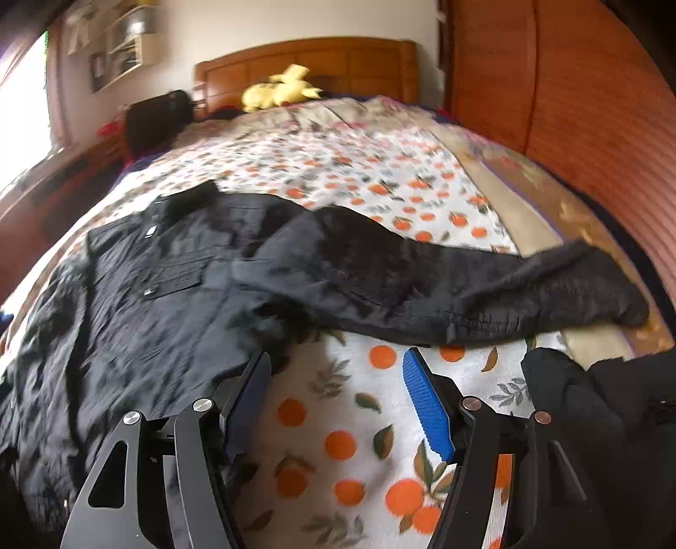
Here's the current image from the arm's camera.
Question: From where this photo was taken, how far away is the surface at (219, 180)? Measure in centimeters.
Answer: 52 centimeters.

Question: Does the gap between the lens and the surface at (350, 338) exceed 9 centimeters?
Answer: Yes.

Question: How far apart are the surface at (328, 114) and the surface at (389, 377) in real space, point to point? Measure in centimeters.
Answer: 123 centimeters.

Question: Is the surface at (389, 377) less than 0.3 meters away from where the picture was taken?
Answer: Yes.

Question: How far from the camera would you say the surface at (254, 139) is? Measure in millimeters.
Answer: 842 millimeters.

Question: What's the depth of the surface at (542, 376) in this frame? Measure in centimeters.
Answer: 13 centimeters.

